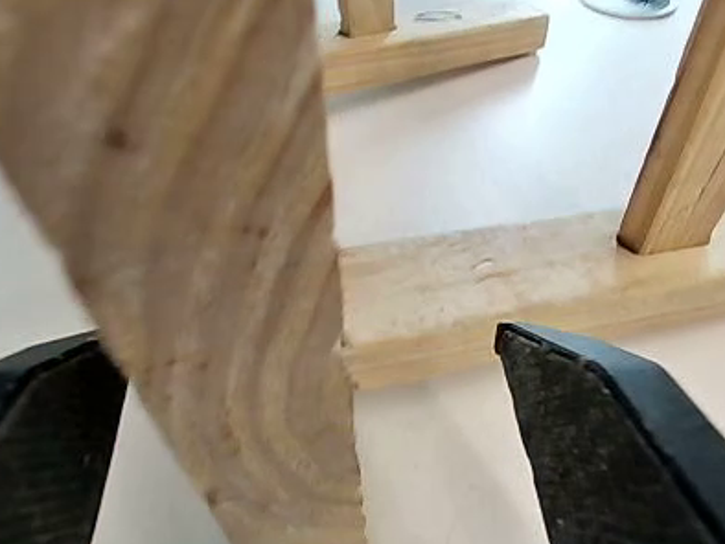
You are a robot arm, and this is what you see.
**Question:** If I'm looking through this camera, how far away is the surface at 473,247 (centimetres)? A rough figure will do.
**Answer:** 18 centimetres or so.

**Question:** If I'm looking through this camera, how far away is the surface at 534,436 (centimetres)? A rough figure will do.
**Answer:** 9 centimetres or so.

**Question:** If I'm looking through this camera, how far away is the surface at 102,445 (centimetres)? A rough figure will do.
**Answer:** 8 centimetres or so.

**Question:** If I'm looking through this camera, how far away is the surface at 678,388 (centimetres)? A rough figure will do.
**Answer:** 7 centimetres or so.

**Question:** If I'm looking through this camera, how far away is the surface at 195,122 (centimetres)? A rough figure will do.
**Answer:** 6 centimetres or so.

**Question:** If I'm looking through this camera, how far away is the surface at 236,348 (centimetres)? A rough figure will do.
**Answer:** 7 centimetres or so.

